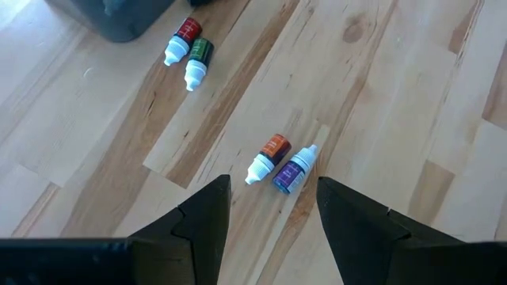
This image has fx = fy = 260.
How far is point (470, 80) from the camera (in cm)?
26.7
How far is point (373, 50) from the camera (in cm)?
26.5
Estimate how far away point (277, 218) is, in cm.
21.8
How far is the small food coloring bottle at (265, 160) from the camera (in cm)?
21.6
